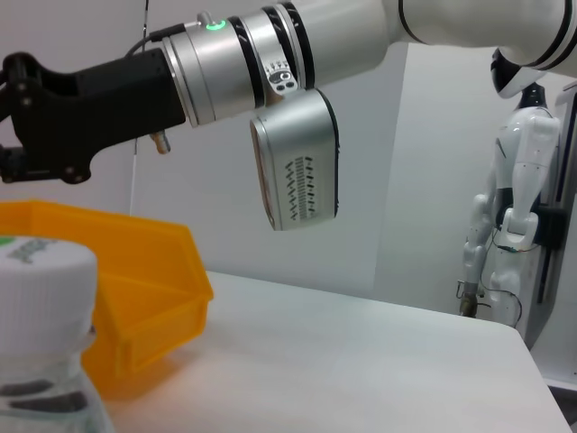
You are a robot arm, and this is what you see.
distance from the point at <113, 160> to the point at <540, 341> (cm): 163.9
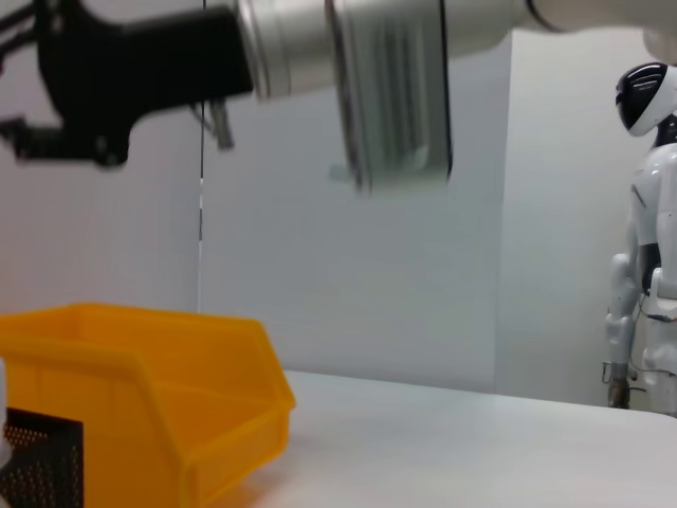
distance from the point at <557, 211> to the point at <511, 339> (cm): 51.0
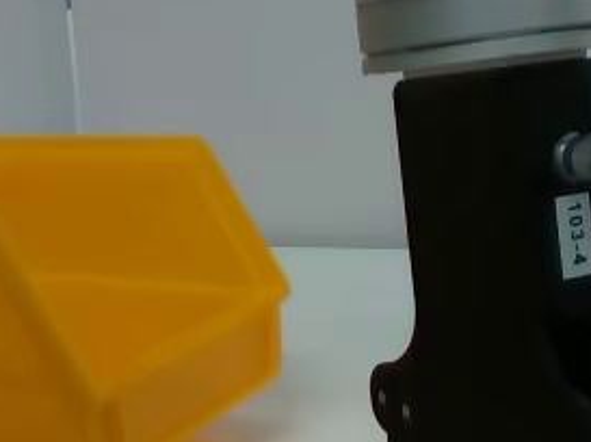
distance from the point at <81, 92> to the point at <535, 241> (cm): 67.5
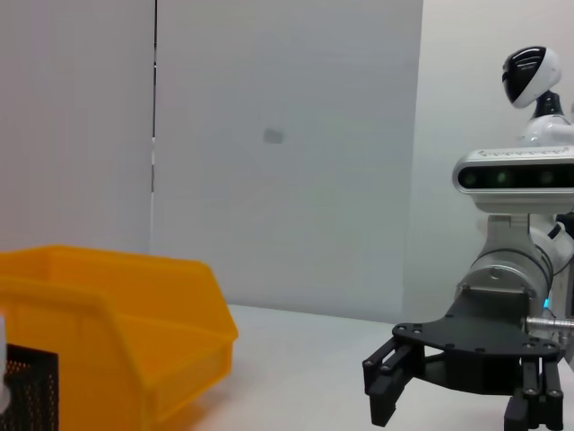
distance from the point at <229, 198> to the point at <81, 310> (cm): 47.0
